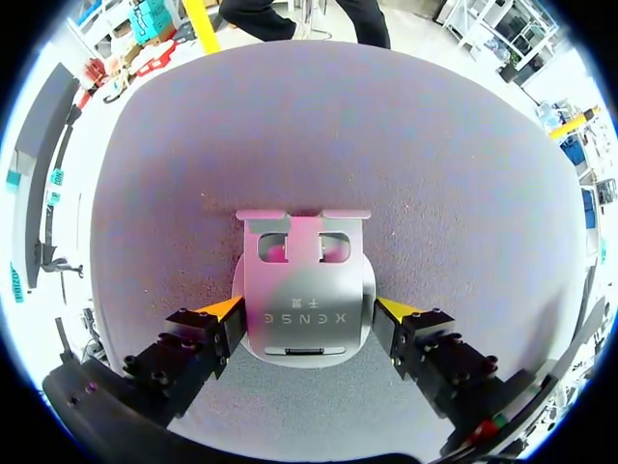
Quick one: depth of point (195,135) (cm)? 12.0 centimetres
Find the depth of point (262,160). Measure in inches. 4.7 inches
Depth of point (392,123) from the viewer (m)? 0.127 metres
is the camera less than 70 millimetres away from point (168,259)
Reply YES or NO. NO
